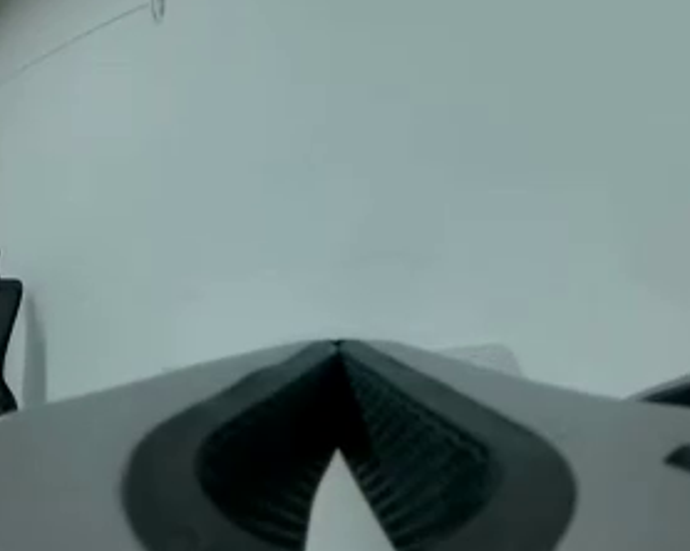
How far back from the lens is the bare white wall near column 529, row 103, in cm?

The bare white wall near column 529, row 103 sits about 81.0 cm away.

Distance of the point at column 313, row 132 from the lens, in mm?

It's 963 mm away.

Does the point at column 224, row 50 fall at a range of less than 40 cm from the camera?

No

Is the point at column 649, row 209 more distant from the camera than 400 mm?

Yes

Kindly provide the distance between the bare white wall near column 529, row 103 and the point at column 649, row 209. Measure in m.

About 0.396 m.

